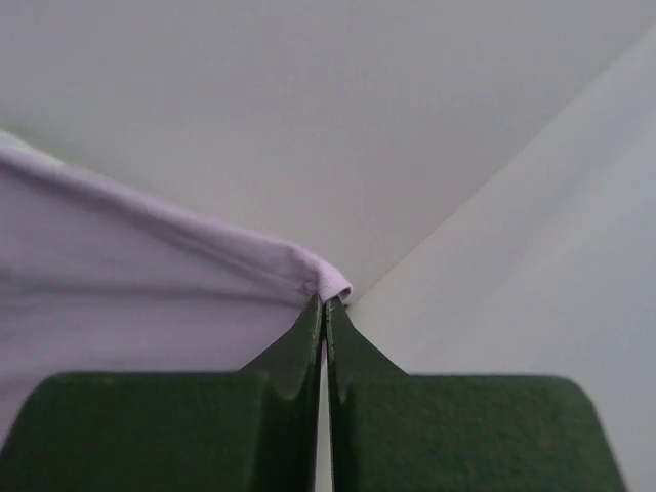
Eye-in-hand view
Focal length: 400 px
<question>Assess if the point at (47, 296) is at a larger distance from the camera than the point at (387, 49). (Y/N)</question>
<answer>N.</answer>
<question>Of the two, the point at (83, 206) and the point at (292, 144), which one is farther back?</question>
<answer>point at (292, 144)</answer>
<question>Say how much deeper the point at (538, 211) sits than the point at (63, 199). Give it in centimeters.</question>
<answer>29.5</answer>
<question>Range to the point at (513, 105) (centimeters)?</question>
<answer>58.0</answer>
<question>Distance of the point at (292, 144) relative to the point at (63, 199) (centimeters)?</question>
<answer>49.7</answer>
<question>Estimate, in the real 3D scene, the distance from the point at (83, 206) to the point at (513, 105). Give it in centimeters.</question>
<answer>57.3</answer>
